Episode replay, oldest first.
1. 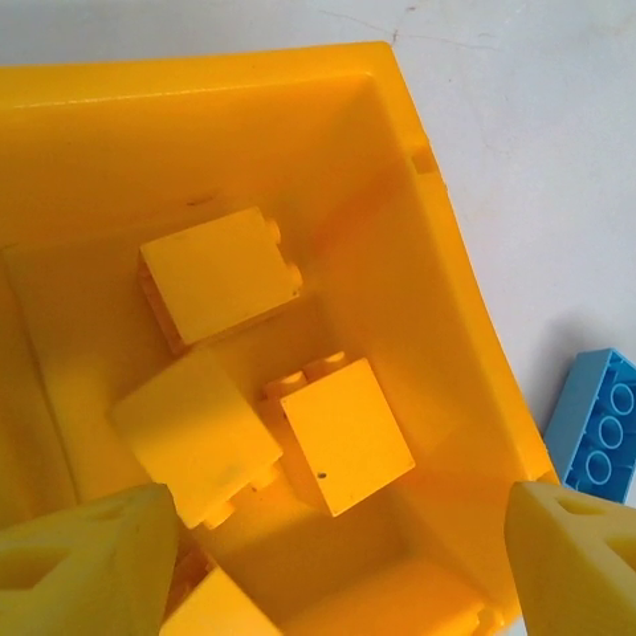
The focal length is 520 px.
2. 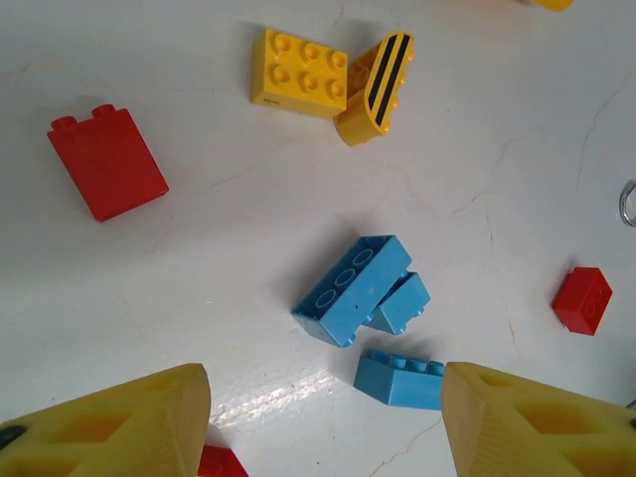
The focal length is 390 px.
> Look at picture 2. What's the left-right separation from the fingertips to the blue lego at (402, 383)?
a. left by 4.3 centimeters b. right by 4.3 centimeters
b.
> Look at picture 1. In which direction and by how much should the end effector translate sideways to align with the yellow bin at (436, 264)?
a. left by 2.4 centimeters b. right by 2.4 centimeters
b.
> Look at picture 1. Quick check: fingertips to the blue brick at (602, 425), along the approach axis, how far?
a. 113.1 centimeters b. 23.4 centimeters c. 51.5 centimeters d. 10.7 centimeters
d.
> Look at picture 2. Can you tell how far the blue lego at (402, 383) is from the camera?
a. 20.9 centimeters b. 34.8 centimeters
a.
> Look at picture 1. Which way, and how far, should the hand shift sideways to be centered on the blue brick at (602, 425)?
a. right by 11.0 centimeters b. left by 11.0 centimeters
a.
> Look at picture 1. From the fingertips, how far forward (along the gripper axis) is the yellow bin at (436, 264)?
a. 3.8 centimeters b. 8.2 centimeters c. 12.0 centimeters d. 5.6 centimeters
d.
